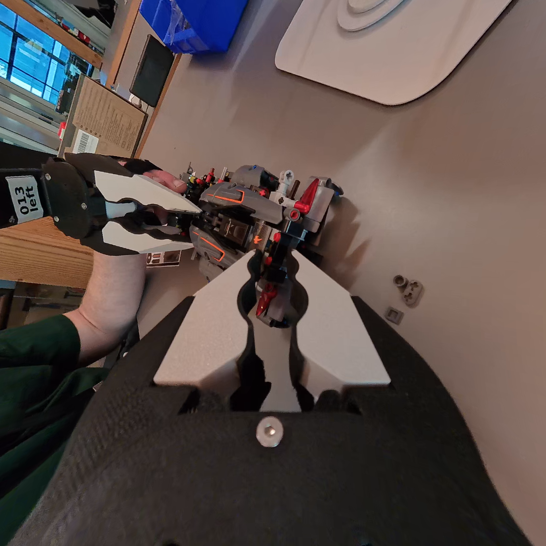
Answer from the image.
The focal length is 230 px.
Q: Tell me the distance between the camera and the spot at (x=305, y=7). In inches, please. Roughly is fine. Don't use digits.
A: Ten inches
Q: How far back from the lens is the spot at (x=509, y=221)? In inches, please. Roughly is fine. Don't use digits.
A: Five inches
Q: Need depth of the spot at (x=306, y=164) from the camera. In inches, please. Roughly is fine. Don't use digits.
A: Nine inches
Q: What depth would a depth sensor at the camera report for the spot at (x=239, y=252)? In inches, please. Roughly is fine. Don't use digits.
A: Seven inches
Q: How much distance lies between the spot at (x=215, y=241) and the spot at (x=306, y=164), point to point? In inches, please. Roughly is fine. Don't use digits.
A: Five inches
